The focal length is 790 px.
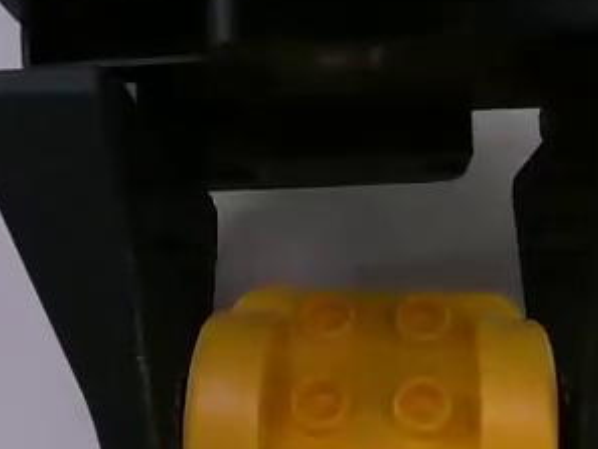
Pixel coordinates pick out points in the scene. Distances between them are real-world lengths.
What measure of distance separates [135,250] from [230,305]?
0.063 metres

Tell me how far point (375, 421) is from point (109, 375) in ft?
0.118

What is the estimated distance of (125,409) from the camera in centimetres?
10.5

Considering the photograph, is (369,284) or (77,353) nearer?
(77,353)

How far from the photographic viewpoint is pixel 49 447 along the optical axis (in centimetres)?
14.9

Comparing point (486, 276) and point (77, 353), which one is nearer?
point (77, 353)

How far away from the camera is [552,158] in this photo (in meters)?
0.123

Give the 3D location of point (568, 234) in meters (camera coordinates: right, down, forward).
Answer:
(0.039, 0.001, 0.113)

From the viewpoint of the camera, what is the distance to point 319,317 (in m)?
0.113

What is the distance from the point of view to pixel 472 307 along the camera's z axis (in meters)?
0.116

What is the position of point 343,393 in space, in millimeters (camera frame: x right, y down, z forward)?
(6, 23, 106)

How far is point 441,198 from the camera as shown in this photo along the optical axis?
0.175 m

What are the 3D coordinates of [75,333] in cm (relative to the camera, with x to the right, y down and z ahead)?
(-2.9, 1.4, 10.3)

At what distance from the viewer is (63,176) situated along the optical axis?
10.0 cm

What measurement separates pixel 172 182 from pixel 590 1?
0.063m

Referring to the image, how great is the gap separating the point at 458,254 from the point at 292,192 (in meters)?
0.040

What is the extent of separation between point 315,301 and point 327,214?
0.063m

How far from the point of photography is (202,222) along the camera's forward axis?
13.9 cm

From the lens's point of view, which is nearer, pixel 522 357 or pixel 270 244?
pixel 522 357

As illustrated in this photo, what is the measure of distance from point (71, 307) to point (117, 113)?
25mm

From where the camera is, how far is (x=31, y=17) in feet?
0.350
